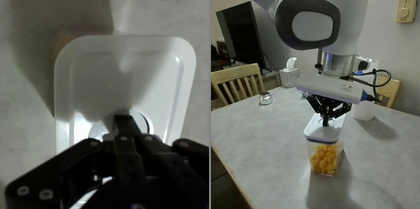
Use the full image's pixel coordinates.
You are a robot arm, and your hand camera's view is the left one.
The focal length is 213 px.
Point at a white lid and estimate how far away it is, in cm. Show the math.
Location: (122, 82)
Edges: (54, 95), (190, 90)
Apparent size = sqrt((190 - 54)^2 + (95 - 90)^2) = 136 px
Real size ≈ 10.7 cm
Distance from the camera = focal length * real size / apparent size = 213 * 10.7 / 136 = 16.8 cm
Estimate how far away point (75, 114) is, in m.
0.16
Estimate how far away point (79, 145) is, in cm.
11.8
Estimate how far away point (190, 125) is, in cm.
39.5
